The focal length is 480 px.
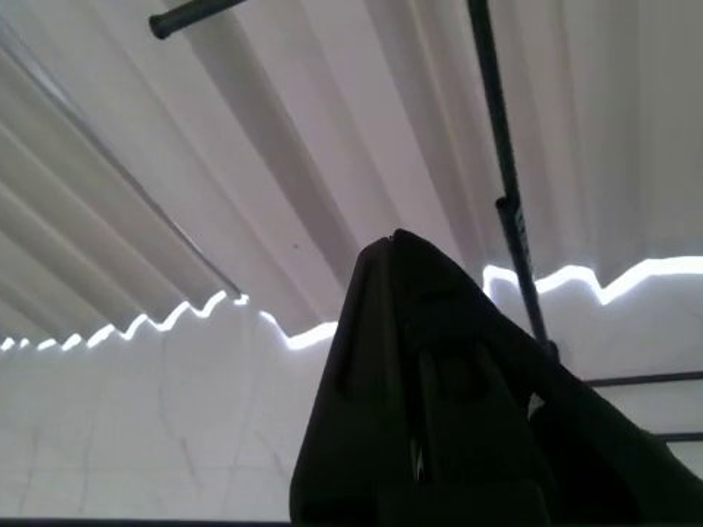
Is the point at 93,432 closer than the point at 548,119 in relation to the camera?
No

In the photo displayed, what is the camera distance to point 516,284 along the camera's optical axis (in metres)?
1.423

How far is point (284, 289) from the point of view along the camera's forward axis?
1.580 meters

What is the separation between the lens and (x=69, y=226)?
158.3 centimetres

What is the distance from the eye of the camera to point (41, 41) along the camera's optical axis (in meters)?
1.057

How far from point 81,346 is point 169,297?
50.3 cm

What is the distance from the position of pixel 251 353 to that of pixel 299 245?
486mm

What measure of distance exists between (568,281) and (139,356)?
156.3 cm

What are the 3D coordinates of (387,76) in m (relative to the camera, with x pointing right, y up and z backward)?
(0.077, 0.394, -1.005)

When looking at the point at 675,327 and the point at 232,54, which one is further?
the point at 675,327

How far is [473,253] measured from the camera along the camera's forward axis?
1.385m

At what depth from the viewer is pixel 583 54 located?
37.29 inches

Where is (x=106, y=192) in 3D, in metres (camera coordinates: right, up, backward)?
(-0.762, 0.221, -1.478)

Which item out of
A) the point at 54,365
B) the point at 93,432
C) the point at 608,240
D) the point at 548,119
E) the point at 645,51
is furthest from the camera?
the point at 54,365

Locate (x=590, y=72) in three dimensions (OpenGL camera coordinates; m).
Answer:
(0.491, 0.391, -0.968)

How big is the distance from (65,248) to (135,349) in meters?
0.478

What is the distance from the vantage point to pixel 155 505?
141.9cm

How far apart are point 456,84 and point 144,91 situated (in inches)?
28.17

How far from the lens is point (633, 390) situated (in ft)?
3.732

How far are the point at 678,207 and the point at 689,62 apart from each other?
381mm

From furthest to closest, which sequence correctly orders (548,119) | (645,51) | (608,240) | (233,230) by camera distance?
1. (233,230)
2. (608,240)
3. (548,119)
4. (645,51)

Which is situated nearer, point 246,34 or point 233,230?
point 246,34

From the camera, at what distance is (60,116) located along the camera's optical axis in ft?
4.182
